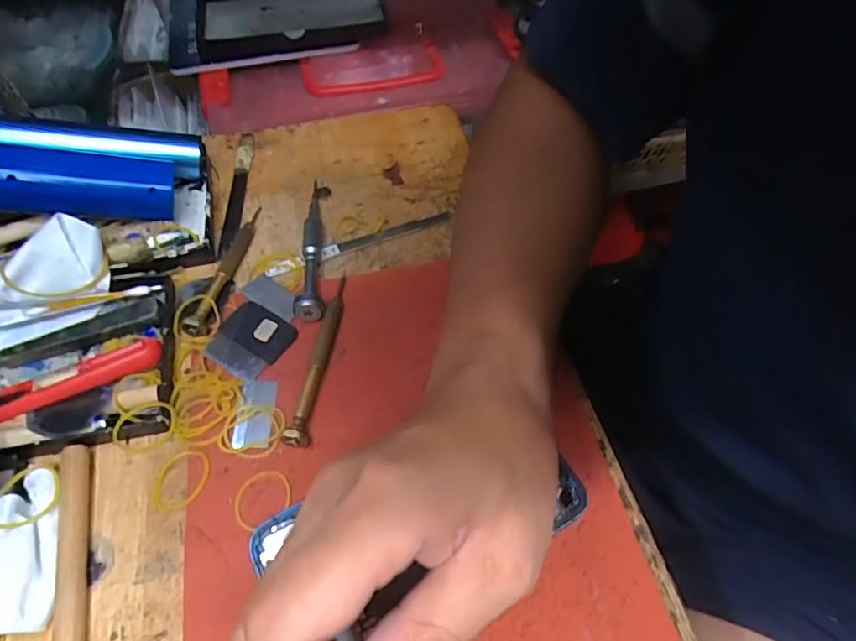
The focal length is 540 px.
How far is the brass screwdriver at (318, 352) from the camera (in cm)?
30.1
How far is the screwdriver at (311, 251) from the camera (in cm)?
34.5
